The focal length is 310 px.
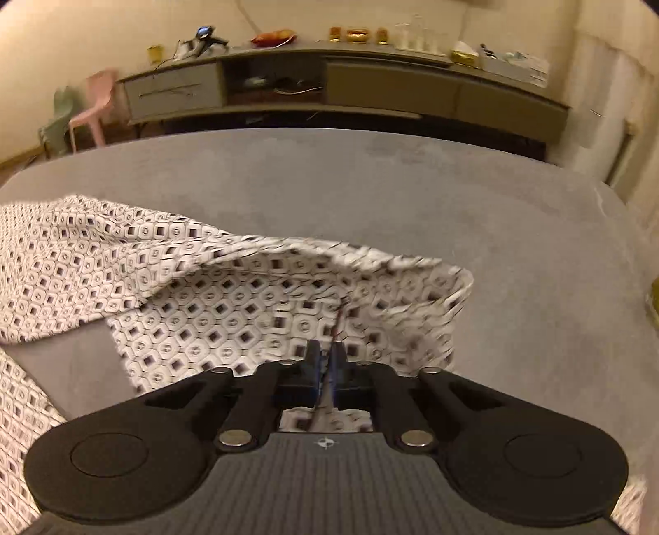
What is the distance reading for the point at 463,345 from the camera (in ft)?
0.61

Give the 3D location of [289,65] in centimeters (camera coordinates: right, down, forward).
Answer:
(-20.4, -105.7, 123.3)

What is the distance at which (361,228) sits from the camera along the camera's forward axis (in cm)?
25.2

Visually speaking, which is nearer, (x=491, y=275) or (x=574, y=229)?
(x=491, y=275)

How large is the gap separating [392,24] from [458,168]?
1361 millimetres

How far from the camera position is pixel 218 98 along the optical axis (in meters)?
1.22

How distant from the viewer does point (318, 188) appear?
28.6 cm

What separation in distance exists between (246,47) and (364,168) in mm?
1417

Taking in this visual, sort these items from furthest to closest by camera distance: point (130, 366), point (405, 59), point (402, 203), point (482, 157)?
1. point (405, 59)
2. point (482, 157)
3. point (402, 203)
4. point (130, 366)

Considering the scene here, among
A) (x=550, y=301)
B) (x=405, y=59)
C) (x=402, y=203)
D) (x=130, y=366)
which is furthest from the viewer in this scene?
(x=405, y=59)

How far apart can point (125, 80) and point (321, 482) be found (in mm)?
1882

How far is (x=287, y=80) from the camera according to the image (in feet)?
4.26

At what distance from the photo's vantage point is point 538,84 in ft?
3.49

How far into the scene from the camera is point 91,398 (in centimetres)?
13.7

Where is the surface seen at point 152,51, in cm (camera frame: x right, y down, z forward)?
(-106.3, -136.1, 121.1)

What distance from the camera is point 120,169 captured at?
30.4 cm

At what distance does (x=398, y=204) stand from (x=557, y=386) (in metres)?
0.21

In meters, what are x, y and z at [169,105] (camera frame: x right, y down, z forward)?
(-0.835, -0.905, 1.238)

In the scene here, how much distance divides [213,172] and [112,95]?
2.09 m

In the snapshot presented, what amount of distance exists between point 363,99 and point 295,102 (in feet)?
1.03

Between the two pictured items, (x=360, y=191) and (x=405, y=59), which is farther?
(x=405, y=59)

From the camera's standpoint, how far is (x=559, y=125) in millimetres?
989
